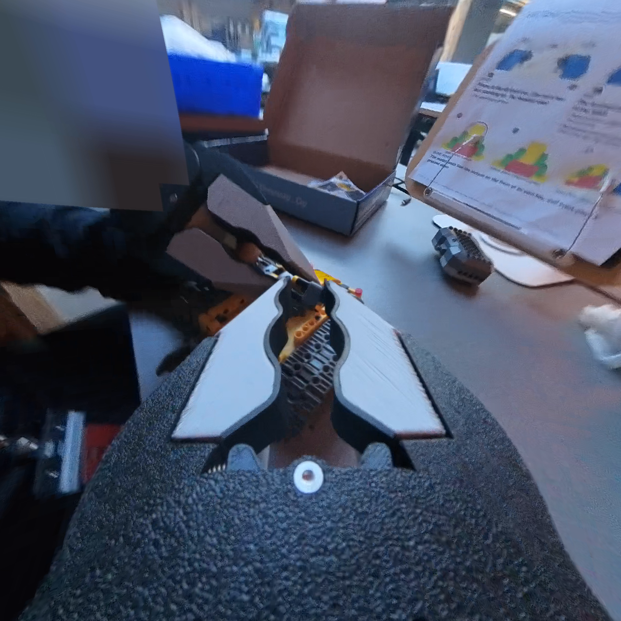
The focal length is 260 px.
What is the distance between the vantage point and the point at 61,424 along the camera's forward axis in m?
0.226

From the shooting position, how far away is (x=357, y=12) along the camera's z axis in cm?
50.1

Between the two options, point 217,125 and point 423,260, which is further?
point 217,125

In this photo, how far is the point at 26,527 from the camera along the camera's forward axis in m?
0.171

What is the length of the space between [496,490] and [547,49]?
53.5 cm

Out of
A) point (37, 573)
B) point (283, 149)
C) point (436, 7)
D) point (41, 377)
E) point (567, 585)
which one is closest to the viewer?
point (567, 585)

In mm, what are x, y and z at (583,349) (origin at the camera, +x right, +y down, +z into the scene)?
(313, 44, 299)

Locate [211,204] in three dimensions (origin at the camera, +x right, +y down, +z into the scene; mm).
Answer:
(-66, -70, 172)

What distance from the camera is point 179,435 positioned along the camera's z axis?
0.063 metres

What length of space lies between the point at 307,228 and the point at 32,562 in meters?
0.440

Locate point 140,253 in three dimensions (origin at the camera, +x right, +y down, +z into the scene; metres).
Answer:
(-0.116, -0.039, 0.177)

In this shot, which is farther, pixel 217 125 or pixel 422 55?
pixel 217 125

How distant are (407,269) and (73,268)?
1.305ft

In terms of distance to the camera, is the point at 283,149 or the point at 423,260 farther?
the point at 283,149

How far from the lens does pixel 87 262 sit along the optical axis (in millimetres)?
258

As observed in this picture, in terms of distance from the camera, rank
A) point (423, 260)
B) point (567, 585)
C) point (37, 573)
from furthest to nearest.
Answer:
point (423, 260), point (37, 573), point (567, 585)

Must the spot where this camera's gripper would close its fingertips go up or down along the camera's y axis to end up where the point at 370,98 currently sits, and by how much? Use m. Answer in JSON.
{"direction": "up", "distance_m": 0.418}

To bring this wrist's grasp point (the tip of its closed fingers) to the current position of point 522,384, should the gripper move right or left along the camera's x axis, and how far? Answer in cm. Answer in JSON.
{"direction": "right", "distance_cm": 20.6}

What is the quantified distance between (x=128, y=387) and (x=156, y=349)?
0.349 ft

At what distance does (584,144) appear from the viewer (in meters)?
0.305

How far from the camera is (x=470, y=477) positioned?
0.182 ft

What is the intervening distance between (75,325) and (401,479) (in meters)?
0.435

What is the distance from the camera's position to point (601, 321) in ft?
0.994

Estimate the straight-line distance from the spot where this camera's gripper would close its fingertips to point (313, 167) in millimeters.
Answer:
561

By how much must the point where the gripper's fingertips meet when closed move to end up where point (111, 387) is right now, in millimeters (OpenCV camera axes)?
(-222, 100, 139)

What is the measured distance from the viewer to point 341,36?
1.755ft

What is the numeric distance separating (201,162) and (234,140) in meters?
0.450
